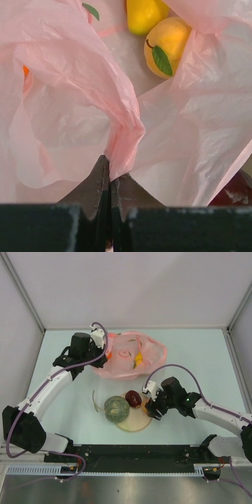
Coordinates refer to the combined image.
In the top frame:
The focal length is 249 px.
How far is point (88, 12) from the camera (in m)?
0.37
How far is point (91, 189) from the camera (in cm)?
9.2
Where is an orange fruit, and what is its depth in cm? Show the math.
Pixel: (168, 42)
Opposite edges: (154, 73), (174, 16)
Apparent size = √((174 − 154)² + (73 − 16)²) = 60 px
Real size ≈ 7.4 cm
Distance = focal length × real size / apparent size = 249 × 7.4 / 60 = 30.7 cm
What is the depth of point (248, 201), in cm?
29.5
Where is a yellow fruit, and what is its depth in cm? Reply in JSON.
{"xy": [143, 4], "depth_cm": 33.4}
